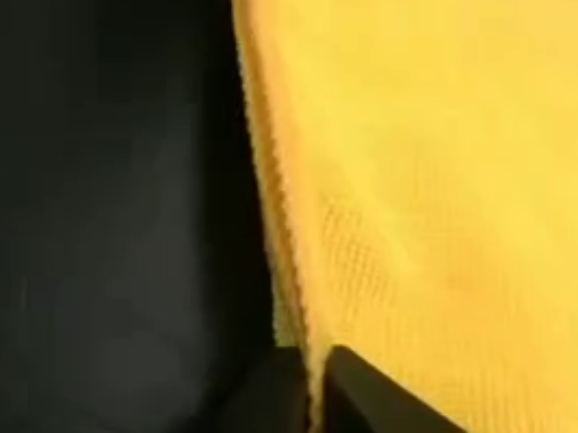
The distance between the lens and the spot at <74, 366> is 11.0 cm.
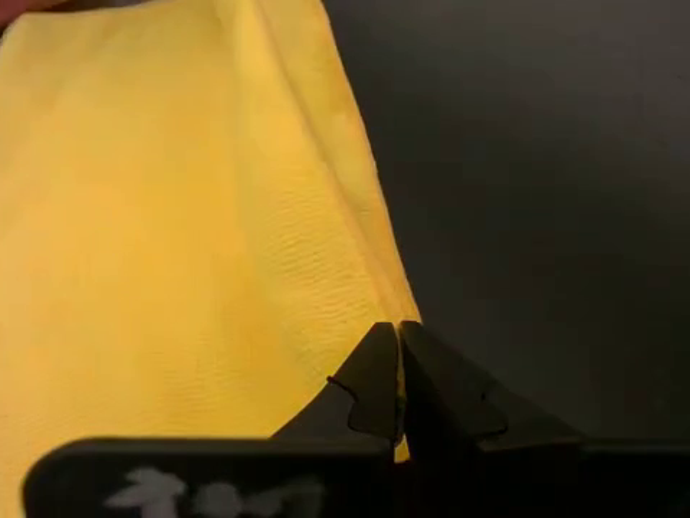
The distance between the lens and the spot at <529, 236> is 15.7 cm.
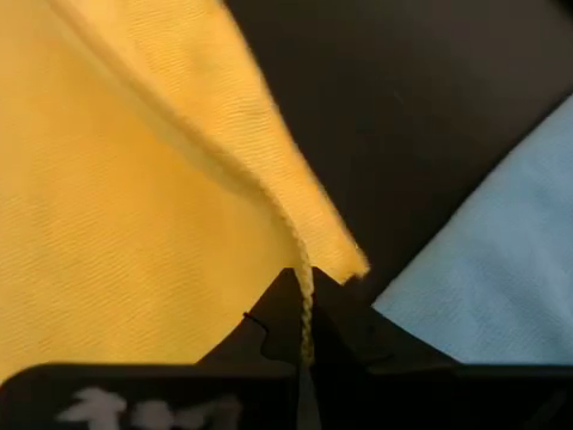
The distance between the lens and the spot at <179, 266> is 15.1 cm.
